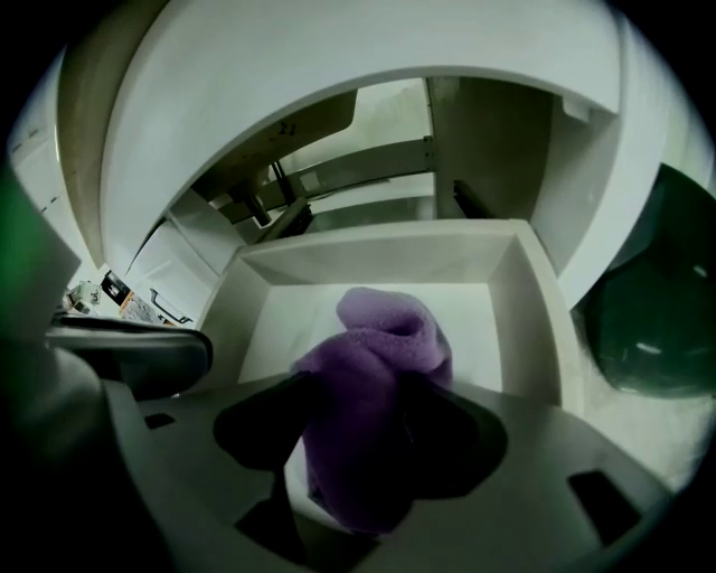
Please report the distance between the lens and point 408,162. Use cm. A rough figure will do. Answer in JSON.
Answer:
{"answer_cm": 37}
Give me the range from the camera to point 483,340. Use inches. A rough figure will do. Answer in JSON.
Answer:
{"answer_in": 4}
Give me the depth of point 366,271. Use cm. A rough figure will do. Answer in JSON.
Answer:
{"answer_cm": 14}
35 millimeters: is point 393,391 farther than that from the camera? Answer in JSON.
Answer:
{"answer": true}
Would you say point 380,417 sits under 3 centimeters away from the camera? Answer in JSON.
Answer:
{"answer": false}
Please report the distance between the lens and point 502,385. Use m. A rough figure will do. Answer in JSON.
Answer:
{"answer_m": 0.08}
